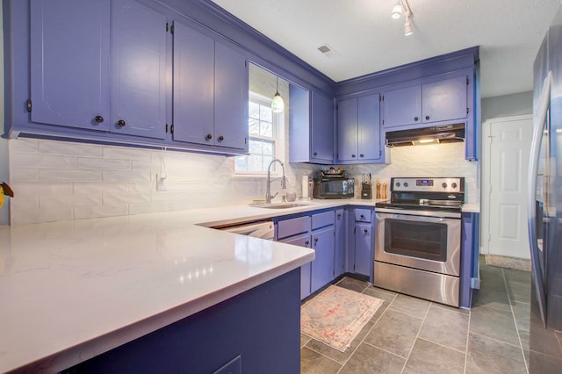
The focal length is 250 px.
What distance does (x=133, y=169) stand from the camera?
5.85 ft

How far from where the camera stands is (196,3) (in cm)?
183

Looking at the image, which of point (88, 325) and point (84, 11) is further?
point (84, 11)

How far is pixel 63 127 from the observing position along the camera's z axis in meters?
1.27

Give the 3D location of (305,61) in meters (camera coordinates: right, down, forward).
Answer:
(0.27, -1.42, 2.87)

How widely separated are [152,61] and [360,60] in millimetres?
2187

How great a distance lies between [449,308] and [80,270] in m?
2.81

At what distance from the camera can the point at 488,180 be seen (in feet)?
12.8

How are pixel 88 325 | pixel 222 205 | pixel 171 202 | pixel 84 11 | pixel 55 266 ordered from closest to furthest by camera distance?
pixel 88 325 < pixel 55 266 < pixel 84 11 < pixel 171 202 < pixel 222 205

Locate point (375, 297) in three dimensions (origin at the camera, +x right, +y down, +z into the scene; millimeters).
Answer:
(953, 1113, 2547)

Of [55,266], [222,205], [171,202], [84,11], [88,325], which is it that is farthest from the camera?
[222,205]

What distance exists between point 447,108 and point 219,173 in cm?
249

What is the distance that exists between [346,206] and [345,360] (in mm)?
1680

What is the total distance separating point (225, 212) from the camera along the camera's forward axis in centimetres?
193

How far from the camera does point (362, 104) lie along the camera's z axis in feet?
10.9

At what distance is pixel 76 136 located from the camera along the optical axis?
52.2 inches

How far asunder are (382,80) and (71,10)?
3.02 metres

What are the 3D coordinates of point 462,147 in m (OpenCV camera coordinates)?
(2.09, -0.45, 2.90)

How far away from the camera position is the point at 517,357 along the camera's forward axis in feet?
5.43

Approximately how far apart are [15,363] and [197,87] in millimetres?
1818

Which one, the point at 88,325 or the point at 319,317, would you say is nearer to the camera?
the point at 88,325

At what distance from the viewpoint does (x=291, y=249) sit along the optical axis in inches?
34.9

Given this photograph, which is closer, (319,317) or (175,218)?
(175,218)
